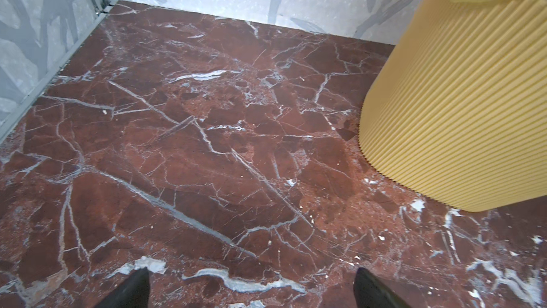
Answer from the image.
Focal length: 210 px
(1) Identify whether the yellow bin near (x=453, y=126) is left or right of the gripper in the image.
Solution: right
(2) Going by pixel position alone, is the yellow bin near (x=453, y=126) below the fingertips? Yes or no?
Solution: no
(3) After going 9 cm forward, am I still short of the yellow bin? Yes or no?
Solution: yes
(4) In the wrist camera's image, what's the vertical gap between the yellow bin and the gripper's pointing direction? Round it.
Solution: up by 3 cm
